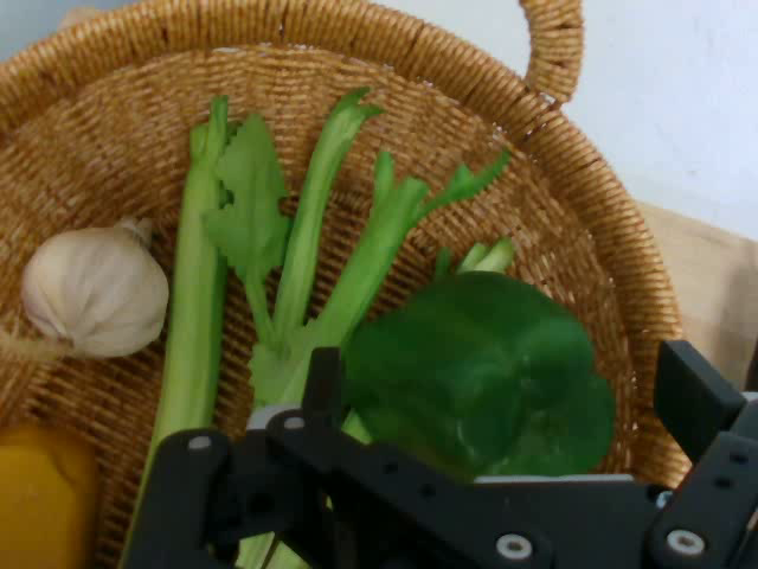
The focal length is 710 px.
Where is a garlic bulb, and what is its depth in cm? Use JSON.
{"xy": [95, 292], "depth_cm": 22.6}
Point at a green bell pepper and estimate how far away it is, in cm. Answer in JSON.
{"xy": [486, 372], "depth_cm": 21.3}
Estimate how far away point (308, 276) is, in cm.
26.8
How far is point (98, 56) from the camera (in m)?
0.236
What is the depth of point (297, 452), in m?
0.126
